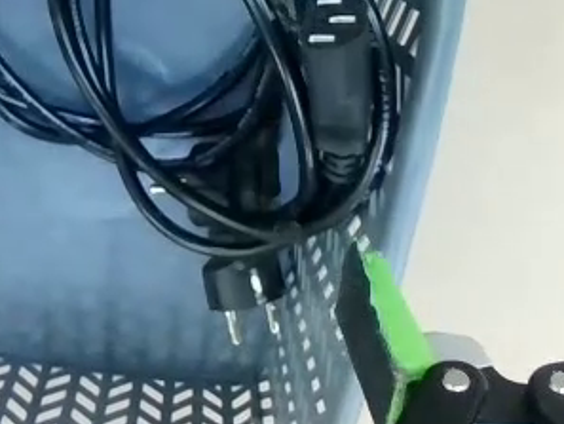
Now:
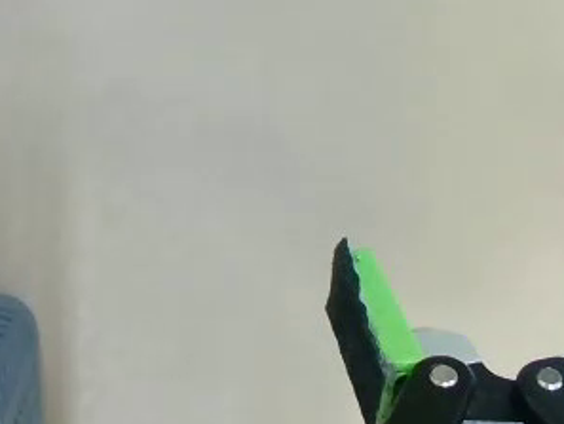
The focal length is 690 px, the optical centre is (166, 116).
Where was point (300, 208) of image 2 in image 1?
out of view
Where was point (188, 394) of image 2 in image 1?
out of view
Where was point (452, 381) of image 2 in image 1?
on the gripper
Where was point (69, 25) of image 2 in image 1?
out of view
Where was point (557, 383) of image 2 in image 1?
on the gripper
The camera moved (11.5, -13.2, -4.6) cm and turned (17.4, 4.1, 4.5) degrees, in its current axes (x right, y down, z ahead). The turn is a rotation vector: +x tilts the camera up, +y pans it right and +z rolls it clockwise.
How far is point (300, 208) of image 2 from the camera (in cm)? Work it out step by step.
Same point in image 1: out of view, so can't triangulate
Estimated depth ~ 33.5 cm
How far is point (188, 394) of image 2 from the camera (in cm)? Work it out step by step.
Same point in image 1: out of view, so can't triangulate
Estimated depth ~ 33.8 cm
